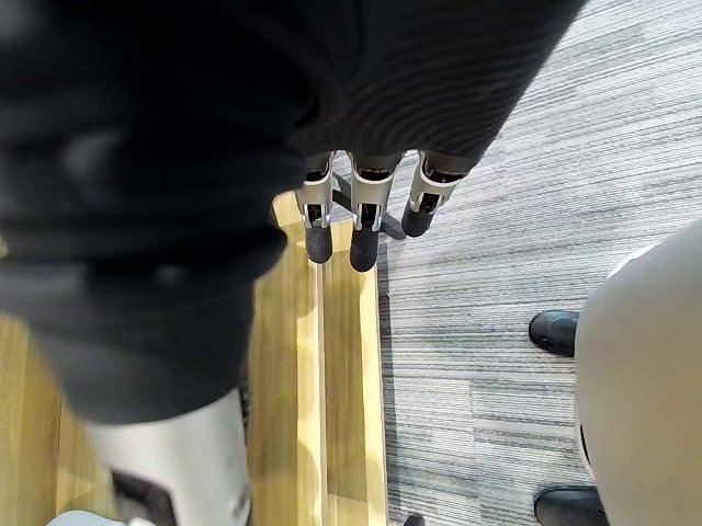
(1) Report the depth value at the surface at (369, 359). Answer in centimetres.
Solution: 55.1
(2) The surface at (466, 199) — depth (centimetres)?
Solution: 58.6
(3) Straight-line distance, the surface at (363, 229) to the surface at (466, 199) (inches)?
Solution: 19.1
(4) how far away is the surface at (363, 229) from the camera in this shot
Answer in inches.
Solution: 6.5
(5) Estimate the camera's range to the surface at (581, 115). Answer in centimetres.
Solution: 51.6
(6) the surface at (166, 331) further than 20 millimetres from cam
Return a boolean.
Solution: True
